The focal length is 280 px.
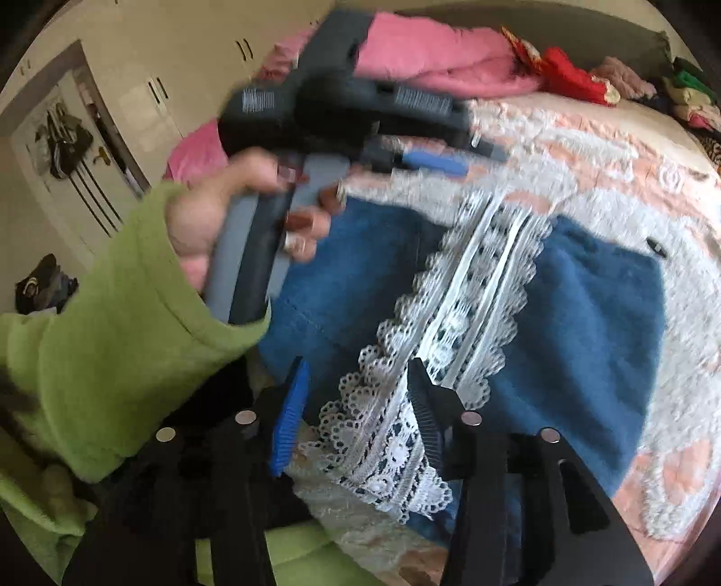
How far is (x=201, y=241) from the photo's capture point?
0.436 ft

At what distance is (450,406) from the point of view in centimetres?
8.3

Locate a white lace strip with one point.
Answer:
[473,293]

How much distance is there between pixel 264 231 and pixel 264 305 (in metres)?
0.043

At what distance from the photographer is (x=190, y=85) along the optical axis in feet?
4.393

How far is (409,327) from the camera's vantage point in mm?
147

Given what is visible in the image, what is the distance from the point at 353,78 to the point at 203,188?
3.77 inches

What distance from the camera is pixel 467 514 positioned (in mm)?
42

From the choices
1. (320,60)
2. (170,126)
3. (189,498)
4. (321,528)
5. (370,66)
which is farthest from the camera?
(170,126)

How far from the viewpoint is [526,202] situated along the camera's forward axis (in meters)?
0.226

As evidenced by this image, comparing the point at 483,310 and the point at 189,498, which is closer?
the point at 189,498

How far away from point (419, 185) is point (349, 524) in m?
0.328

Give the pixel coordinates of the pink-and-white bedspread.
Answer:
[586,149]

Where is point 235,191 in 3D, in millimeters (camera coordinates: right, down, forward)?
(-65, -56, 130)

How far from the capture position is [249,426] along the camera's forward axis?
2.71 inches

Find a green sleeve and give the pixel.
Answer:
(135, 316)

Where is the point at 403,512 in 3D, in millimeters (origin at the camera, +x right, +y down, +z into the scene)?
(24, 112, 110)

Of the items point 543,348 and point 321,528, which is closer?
point 543,348

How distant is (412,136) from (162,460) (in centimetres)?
17.0

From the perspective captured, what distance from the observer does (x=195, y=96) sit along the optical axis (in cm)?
141.8
